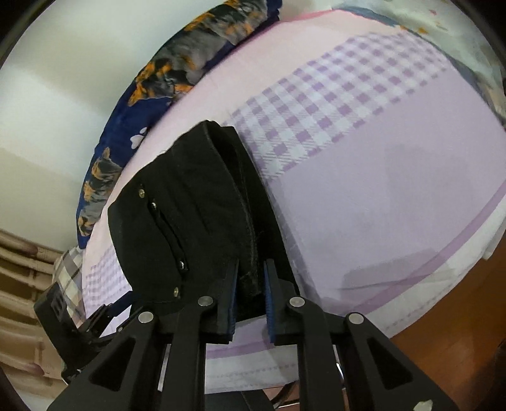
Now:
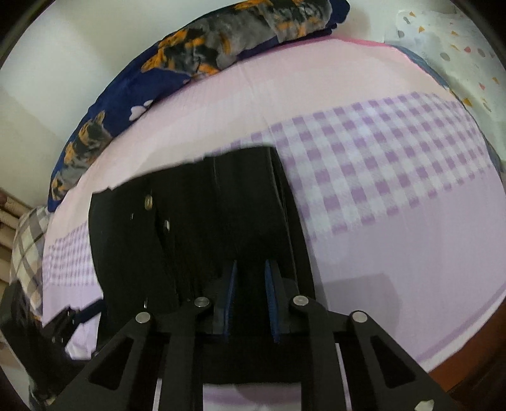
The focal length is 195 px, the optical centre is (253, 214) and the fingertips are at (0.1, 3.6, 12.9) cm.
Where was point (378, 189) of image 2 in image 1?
[320, 125]
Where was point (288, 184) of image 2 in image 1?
[242, 148]
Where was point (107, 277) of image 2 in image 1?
[131, 271]
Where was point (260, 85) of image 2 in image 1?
[223, 84]
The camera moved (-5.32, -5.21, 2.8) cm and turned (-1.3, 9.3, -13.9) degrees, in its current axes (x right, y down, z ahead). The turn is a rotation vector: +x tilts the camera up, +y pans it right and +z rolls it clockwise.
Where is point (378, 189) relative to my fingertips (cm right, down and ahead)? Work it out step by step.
Match in image 1: (320, 125)
Lens distortion: too large to triangulate
Depth ≈ 14.3 cm
Right of the camera ≈ 10.9 cm
Down from the camera ≈ -2.2 cm
Offset = (right, down, depth) - fingertips = (10.9, -2.2, 14.3) - (0.1, 3.6, 12.9) = (10.8, -5.8, 1.4) cm
Would closing now pinch that exact spot? no
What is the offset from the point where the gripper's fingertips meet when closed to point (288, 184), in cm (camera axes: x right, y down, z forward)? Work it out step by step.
Match in image 1: (242, 148)
Lens distortion: small
Corrected for the turn = (242, 148) rotated by (1.3, -9.3, 13.9) degrees = (227, 137)
Parallax in x = 227 - 288 = -61 px
Pixels from centre = 227 - 253 = -26 px
Depth = (focal length · move right - pixels from centre · move ahead) / parallax = (195 · (-5.32) - (-26) · 2.8) / (-61) = (-1037.4 - (-72.8)) / (-61) = -964.6 / (-61) = 15.8 cm
Right of the camera ≈ 3.0 cm
Down from the camera ≈ -2.5 cm
Offset = (right, down, depth) - fingertips = (3.0, -2.5, 15.8) - (0.1, 3.6, 12.9) = (2.9, -6.1, 2.9) cm
Would closing now pinch that exact spot? no
